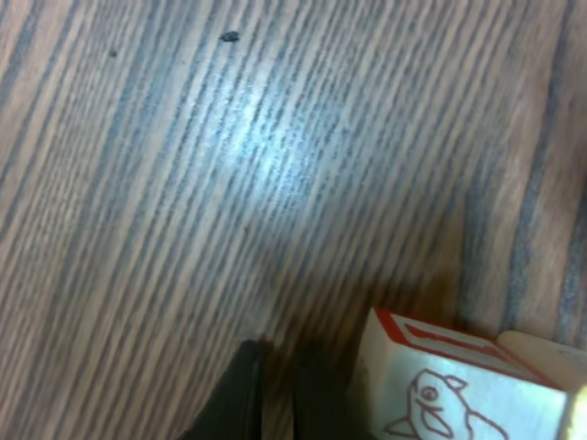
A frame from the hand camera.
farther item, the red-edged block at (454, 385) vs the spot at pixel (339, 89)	the spot at pixel (339, 89)
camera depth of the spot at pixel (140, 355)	101 mm
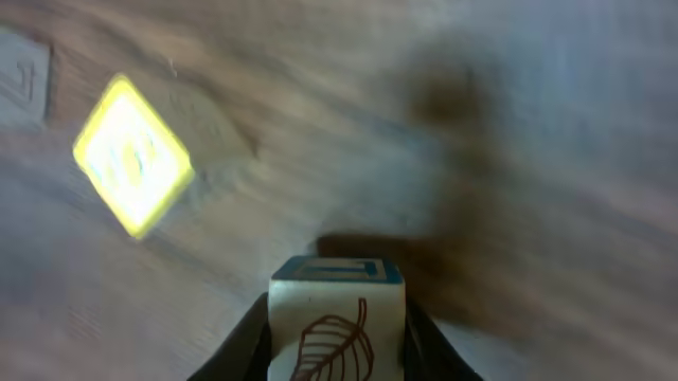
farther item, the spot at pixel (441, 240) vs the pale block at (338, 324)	the spot at pixel (441, 240)
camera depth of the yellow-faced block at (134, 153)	86 mm
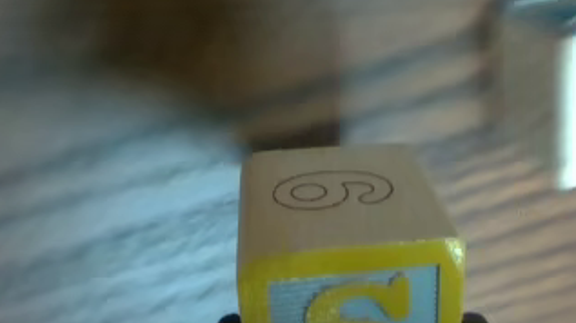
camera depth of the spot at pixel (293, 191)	89 mm
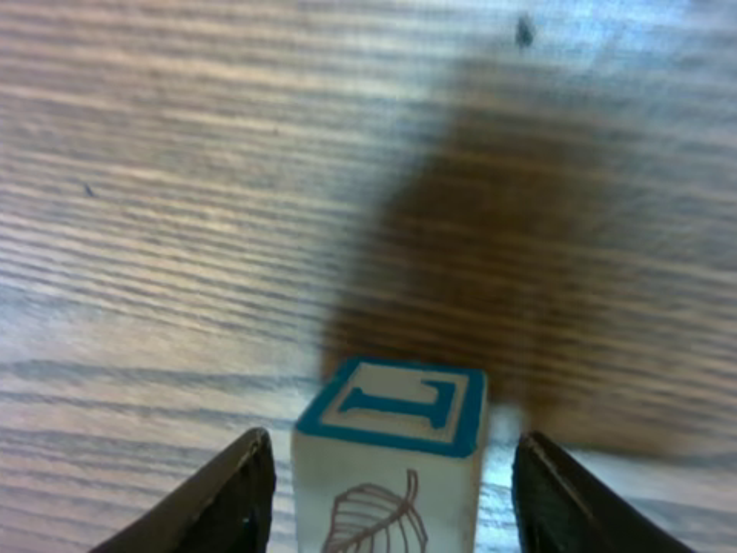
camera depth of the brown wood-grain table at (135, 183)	111 mm
